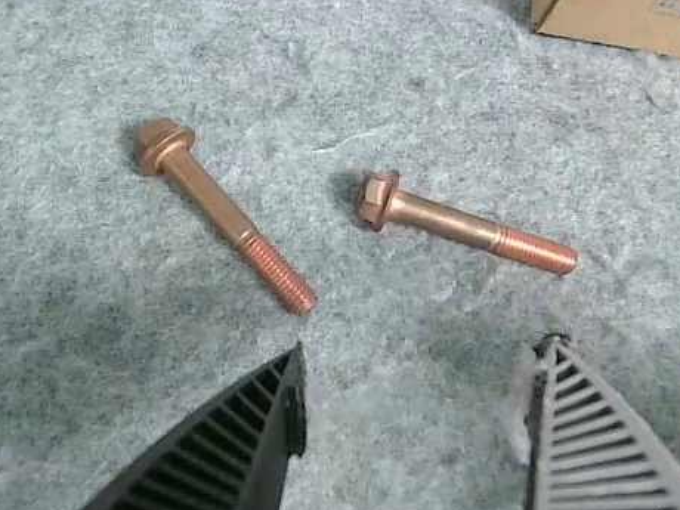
Question: Need depth of the spot at <479, 17> from the camera. Answer in a sentence.
Answer: The camera's distance to the spot at <479, 17> comes out to 26.3 centimeters.

Question: What's the camera's distance to the spot at <104, 257>? Answer in a sentence.
Answer: The scene depth at the spot at <104, 257> is 20.6 centimeters.

Question: Find how much deeper the spot at <522, 266> is than the spot at <116, 456> in this image. Answer in a sentence.
Answer: From the viewpoint, the spot at <522, 266> is farther than the spot at <116, 456> by approximately 3.8 centimeters.

Question: does the camera sit more than 10 centimeters from the spot at <294, 42>
Yes or no?
Answer: Yes.

